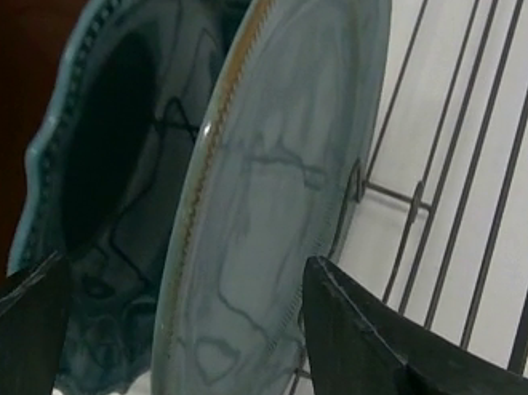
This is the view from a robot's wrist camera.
[request] Is the pale grey-teal plate at [287, 123] off the gripper's direction of travel by a distance of at most 3 centimeters?
(a) Yes
(b) No
[reply] b
[request] What depth direction, closer to the camera or farther from it, takes the dish rack at [490, 67] to the pale grey-teal plate at [287, 123]?
(a) farther
(b) closer
[reply] b
[request] From the camera's view, does the pale grey-teal plate at [287, 123] sit to the right or to the left of the dish rack at [490, 67]?
(a) right
(b) left
[reply] b
